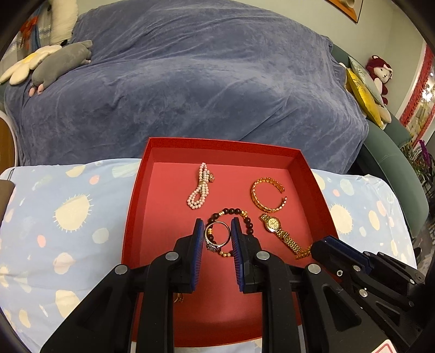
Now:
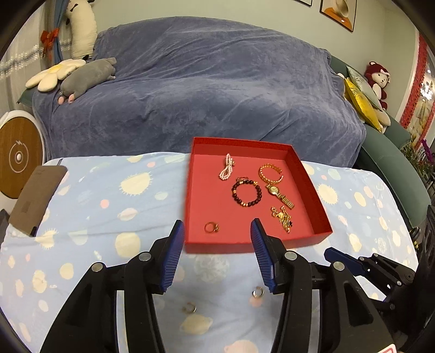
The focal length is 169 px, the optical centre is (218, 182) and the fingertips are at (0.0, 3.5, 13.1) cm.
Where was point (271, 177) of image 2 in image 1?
[269, 203]
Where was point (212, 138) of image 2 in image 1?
[179, 139]
